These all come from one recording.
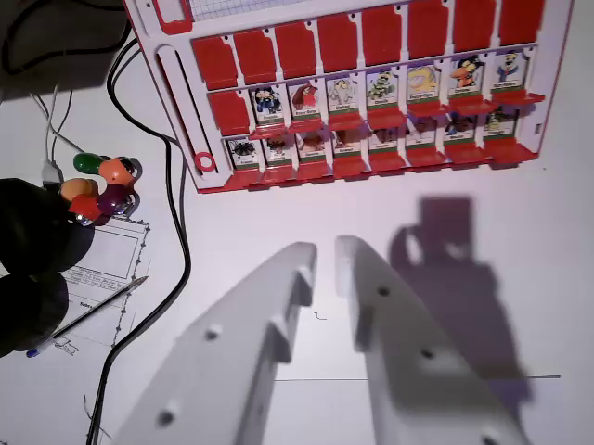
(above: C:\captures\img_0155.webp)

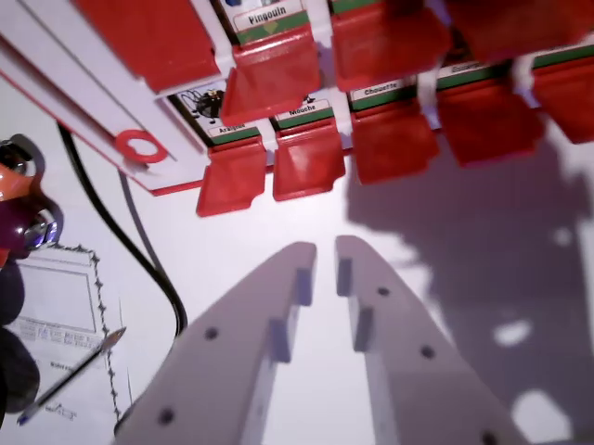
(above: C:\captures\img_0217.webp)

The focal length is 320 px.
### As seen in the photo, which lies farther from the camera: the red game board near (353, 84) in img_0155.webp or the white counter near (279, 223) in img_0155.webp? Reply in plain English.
It would be the white counter.

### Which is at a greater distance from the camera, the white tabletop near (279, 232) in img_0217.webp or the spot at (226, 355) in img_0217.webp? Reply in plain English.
The white tabletop near (279, 232) in img_0217.webp is farther.

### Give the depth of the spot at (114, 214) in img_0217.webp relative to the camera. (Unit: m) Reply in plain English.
I'd say 0.181 m.

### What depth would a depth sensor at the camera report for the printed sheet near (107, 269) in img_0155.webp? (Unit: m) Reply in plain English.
Its depth is about 0.326 m.

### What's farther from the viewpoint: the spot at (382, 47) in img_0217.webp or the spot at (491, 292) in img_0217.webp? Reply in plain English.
The spot at (491, 292) in img_0217.webp, I'd say.

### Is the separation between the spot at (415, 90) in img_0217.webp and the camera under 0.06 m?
No

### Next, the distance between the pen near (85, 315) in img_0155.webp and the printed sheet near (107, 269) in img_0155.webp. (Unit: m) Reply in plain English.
About 0.048 m.

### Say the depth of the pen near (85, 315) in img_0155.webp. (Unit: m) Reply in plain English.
Somewhere near 0.317 m.

